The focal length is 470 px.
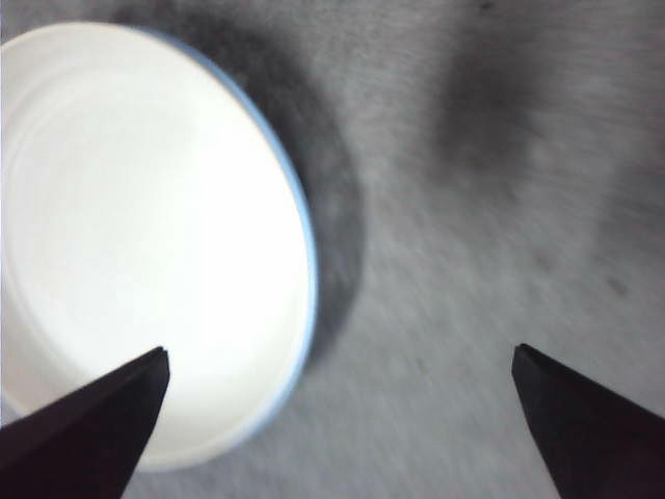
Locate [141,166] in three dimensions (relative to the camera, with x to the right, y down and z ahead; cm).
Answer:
(-8.9, -3.6, 21.0)

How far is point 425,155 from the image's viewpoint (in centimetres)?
17.4

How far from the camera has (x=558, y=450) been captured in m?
0.102

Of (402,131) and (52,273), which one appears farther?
(52,273)

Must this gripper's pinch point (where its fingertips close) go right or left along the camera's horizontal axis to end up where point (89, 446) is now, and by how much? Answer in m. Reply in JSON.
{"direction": "left", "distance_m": 0.049}

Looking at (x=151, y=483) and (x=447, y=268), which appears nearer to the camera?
(x=447, y=268)

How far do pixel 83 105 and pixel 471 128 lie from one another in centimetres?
17.2

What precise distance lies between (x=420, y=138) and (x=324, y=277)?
0.071 metres

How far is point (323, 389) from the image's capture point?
0.216 meters

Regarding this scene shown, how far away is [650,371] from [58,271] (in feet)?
0.914

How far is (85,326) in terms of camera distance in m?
0.256

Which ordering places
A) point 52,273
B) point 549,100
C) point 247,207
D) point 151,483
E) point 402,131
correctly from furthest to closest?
point 151,483 > point 52,273 > point 247,207 > point 402,131 > point 549,100

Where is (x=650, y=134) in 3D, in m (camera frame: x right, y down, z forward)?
(0.097, -0.036, 0.147)

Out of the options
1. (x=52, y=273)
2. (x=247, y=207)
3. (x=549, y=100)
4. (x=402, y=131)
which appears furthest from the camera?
(x=52, y=273)

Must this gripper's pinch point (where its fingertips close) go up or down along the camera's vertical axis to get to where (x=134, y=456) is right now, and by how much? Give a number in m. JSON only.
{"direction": "down", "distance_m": 0.018}

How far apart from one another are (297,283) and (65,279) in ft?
0.471

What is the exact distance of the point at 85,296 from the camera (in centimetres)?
25.1

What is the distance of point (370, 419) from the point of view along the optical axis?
21.0 cm

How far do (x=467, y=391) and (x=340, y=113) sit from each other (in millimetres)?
122

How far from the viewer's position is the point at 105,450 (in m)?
0.096

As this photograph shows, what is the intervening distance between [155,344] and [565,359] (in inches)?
7.38

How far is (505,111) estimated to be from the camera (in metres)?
0.161

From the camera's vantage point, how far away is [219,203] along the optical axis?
0.201m

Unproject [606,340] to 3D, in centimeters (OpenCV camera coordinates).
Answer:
(9.4, 3.3, 16.6)

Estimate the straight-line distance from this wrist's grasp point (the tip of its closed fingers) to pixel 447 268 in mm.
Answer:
74

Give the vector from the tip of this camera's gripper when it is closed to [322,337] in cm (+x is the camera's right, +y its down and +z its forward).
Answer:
(-0.9, 1.0, 8.7)
